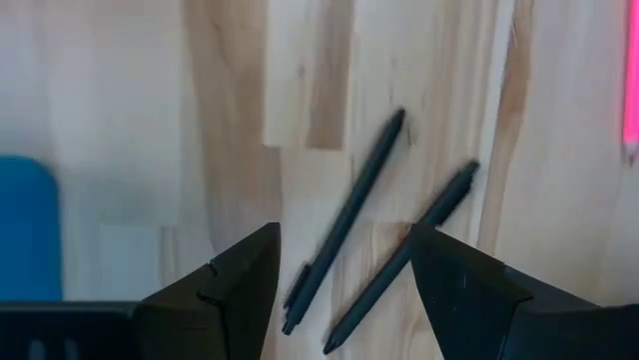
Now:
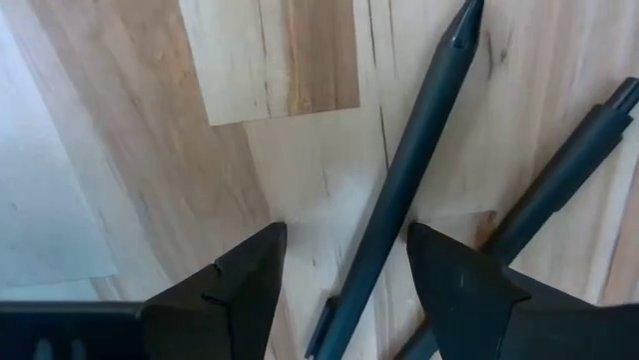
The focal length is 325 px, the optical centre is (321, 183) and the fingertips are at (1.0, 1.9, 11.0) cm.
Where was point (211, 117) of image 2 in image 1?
[264, 140]
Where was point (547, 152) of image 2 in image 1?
[437, 193]
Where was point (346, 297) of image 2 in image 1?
[315, 267]
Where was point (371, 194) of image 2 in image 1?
[341, 202]
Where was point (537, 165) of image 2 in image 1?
[431, 199]
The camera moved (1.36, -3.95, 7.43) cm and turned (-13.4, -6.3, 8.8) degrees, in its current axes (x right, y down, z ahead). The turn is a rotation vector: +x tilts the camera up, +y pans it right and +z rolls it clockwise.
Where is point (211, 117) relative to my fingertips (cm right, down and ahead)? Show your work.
Same point in image 1: (264, 140)
Lens distortion: small
With the camera's turn undone = (264, 140) rotated by (13.4, 6.3, -8.8) degrees = (286, 67)
Shift in x = 286 - 211 = 75 px
Pixels from centre = 286 - 321 = -35 px
Depth = (focal length * move right - pixels from centre * move ahead) / shift = (325 * 1.36 - (-35) * 7.43) / 75 = (442 - (-260.05)) / 75 = 702.05 / 75 = 9.4 cm
Right of the camera = (x - centre x) * depth / focal length = (211 - 321) * 9.4 / 325 = -3.2 cm
Down from the camera = (y - centre y) * depth / focal length = (117 - 183) * 9.4 / 325 = -1.9 cm
From the fingertips = (right, down, depth) - fingertips = (-3.2, -1.9, 9.4) - (1.0, 1.9, 11.0) = (-4.2, -3.8, -1.6) cm
Would the fingertips close on that exact spot? no
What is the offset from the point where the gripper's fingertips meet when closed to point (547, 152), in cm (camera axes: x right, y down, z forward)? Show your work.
Same point in image 1: (437, 193)
Lens distortion: small
With the camera's turn undone = (437, 193) rotated by (13.4, 6.3, -8.8) degrees = (477, 92)
Shift in x = 477 - 547 = -70 px
Pixels from centre = 477 - 321 = 156 px
Depth = (focal length * move right - pixels from centre * move ahead) / shift = (325 * 1.36 - 156 * 7.43) / (-70) = (442 - 1159.08) / (-70) = -717.08 / (-70) = 10.2 cm
Right of the camera = (x - centre x) * depth / focal length = (547 - 321) * 10.2 / 325 = 7.1 cm
Down from the camera = (y - centre y) * depth / focal length = (152 - 183) * 10.2 / 325 = -1.0 cm
From the fingertips = (right, down, depth) - fingertips = (7.1, -1.0, 10.2) - (1.0, 1.9, 11.0) = (6.1, -2.9, -0.8) cm
Would the fingertips close on that exact spot? no
